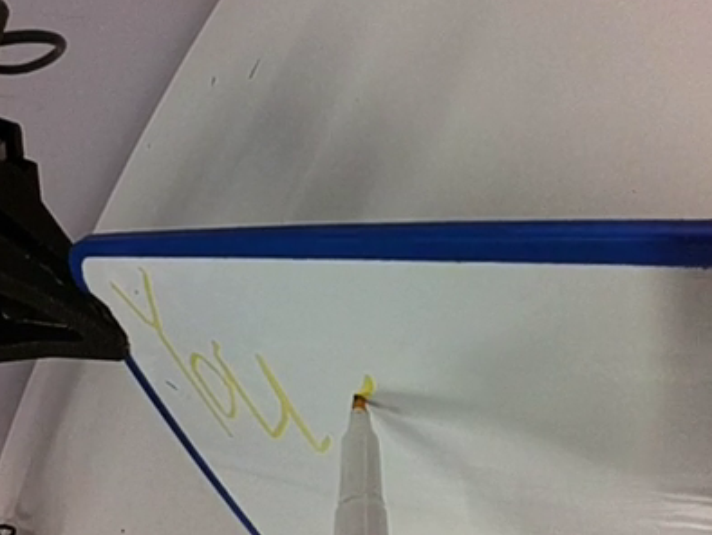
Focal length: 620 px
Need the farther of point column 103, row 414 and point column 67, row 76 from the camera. It would be point column 67, row 76.
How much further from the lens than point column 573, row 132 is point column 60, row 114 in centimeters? 26.4 cm.
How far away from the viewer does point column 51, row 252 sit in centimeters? Close to 19.5 cm.
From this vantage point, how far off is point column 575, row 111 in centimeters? Close to 34.1 cm.
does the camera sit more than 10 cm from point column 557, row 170 yes
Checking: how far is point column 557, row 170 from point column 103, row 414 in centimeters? It's about 39.8 cm.
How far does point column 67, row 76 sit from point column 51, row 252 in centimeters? 49.5 cm or so.
